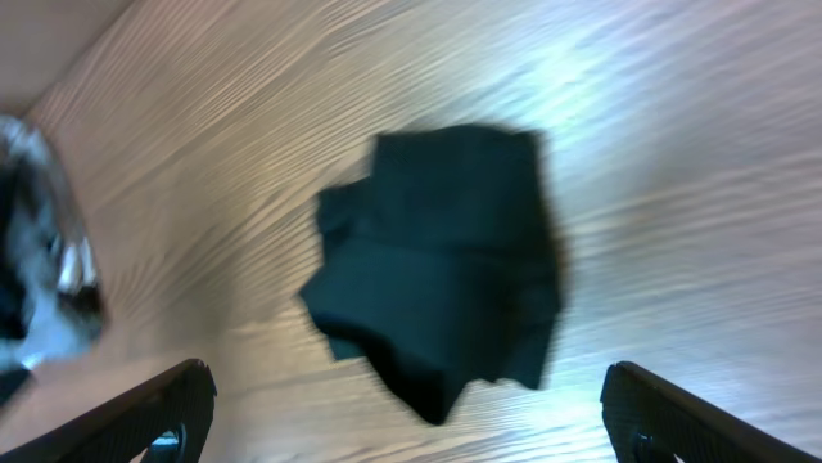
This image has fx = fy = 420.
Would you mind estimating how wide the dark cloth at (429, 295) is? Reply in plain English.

The span of the dark cloth at (429, 295) from edge to edge is 7.7 inches.

